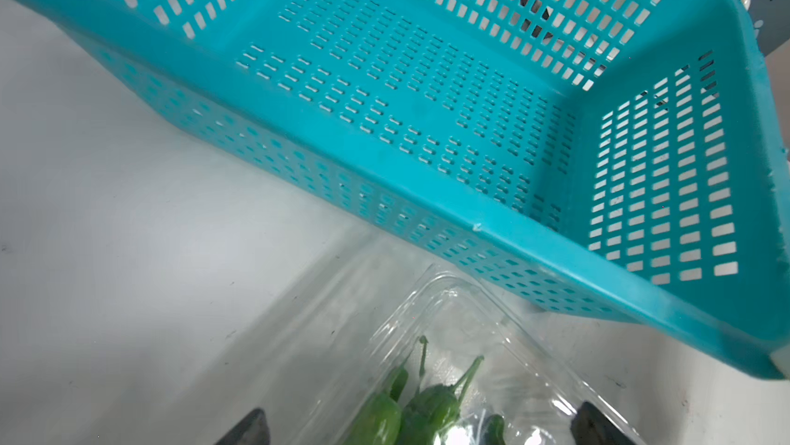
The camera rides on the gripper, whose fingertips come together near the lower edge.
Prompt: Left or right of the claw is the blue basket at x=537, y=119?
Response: right

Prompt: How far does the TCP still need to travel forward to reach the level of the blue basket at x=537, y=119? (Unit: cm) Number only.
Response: 22.0

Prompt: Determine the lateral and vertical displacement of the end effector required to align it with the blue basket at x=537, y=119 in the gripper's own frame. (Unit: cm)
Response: 10.3 to the right / 5.7 up

